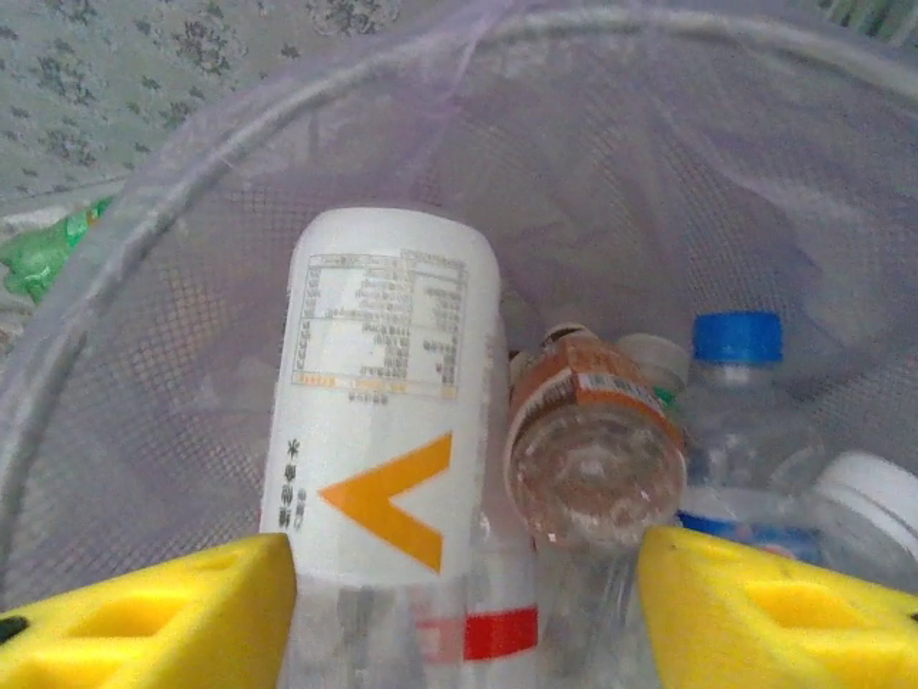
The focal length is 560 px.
Find: distance between gripper tips and the orange-labelled bottle at pixel <595, 447>.
A: 168 mm
B: 95 mm
B: 95 mm
Which way should the end effector shift to line up with the white cap, left or right?
A: left
B: right
B: right
Where is the blue-capped bottle at pixel <732, 389> left-right relative to the gripper fingers, and how far?
A: right: 97 mm
B: left: 97 mm
A: right: 97 mm
Give the lateral move that would center the gripper on the white-labelled bottle at pixel <380, 416>.
A: right: 22 mm
B: left: 22 mm
B: left: 22 mm
